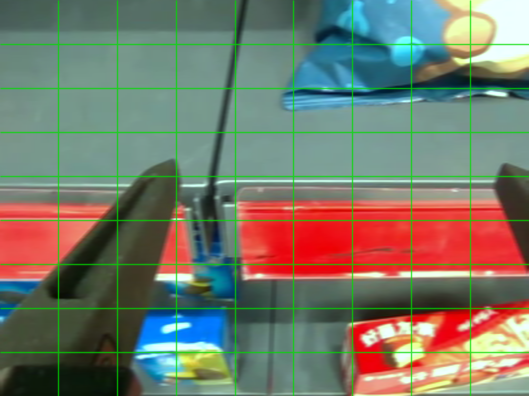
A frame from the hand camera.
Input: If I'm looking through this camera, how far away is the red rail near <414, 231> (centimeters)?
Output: 18.7 cm.
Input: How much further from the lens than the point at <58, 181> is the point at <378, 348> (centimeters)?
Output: The point at <378, 348> is 23.9 cm farther back.
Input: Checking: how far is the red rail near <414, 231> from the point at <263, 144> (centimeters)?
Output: Approximately 8.5 cm.
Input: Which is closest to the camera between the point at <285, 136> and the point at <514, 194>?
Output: Going with the point at <514, 194>.
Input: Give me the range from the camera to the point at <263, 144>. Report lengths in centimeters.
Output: The depth is 20.7 cm.
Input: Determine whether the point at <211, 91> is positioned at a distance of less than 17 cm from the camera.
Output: no
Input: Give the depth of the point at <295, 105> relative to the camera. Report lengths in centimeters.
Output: Maybe 22.2 cm.
